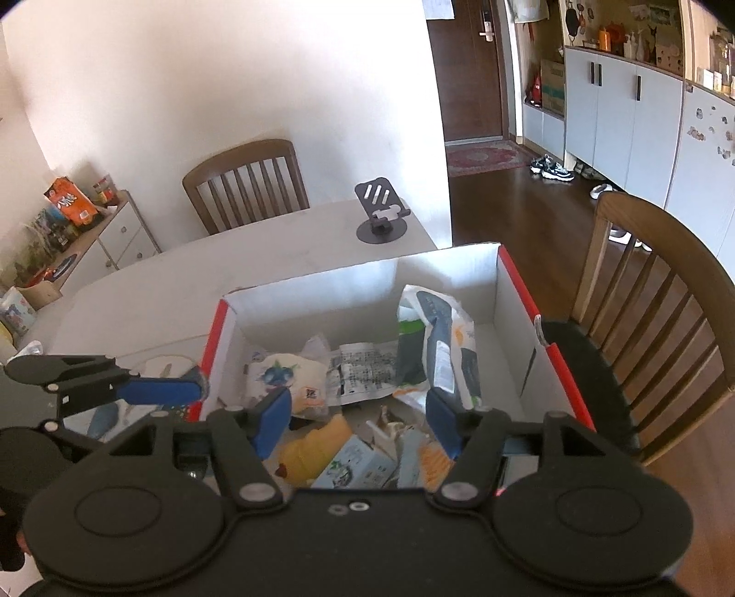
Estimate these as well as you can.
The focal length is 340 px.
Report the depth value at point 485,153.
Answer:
around 245.5 cm
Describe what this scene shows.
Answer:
A home interior with a pale table, wooden chairs and a large open white box holding packets and other small items. Black gripper parts with blue pads are in the foreground. Behind the table are a pale wall, white cabinets and a dark brown door, with shoes on the wooden floor.
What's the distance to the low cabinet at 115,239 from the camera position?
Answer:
around 102.8 cm
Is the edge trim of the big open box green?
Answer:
No, the trim on the big open box is red.
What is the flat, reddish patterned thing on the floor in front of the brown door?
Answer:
A doormat
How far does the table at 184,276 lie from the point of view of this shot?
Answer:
around 58.5 cm
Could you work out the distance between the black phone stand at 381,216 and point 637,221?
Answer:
around 47.4 cm
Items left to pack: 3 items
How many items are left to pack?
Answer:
3 items
